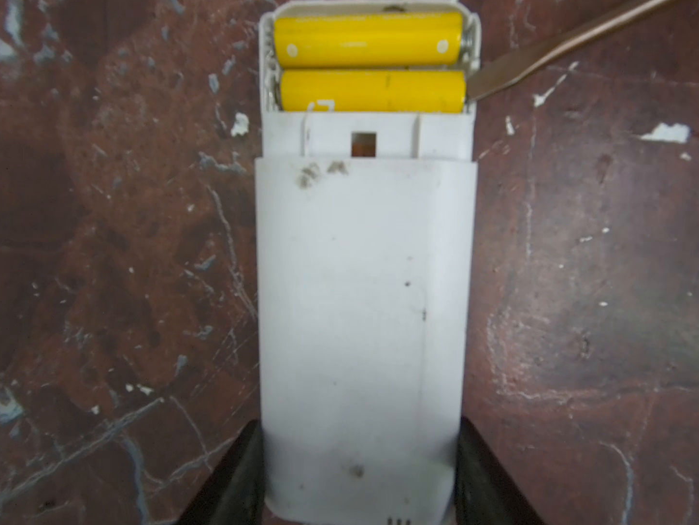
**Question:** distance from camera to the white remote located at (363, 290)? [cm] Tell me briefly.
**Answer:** The white remote located at (363, 290) lies at roughly 7.6 cm from the camera.

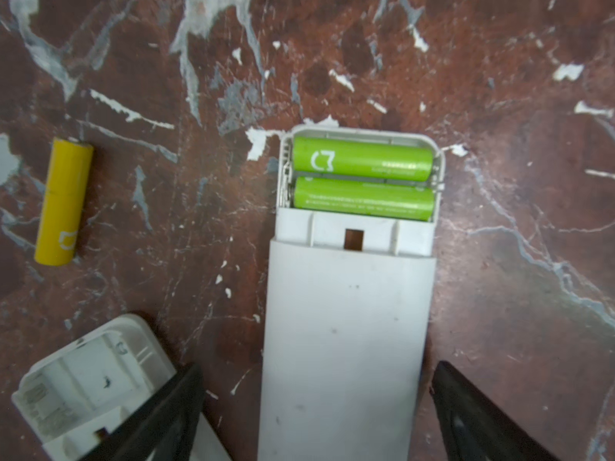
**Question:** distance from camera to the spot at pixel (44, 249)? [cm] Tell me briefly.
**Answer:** The spot at pixel (44, 249) lies at roughly 9.7 cm from the camera.

